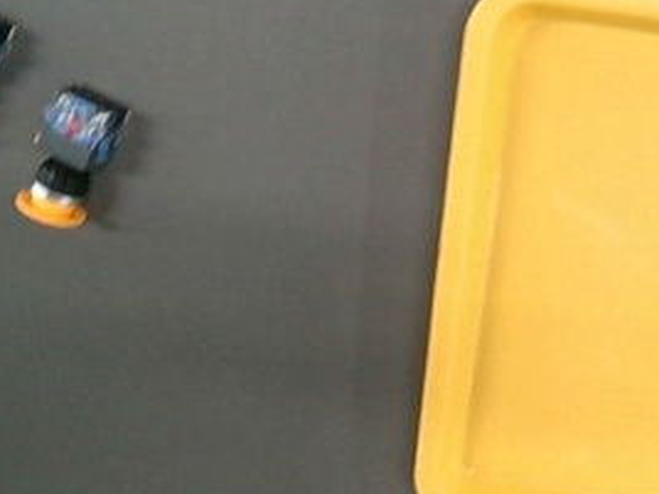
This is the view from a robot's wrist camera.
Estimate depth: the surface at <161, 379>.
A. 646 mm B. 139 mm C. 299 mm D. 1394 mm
A. 646 mm
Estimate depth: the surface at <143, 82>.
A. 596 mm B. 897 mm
A. 596 mm
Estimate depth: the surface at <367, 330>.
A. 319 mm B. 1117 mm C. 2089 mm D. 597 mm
D. 597 mm
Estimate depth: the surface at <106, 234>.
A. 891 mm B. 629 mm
B. 629 mm
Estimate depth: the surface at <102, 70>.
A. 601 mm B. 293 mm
A. 601 mm
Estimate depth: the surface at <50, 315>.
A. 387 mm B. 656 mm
B. 656 mm
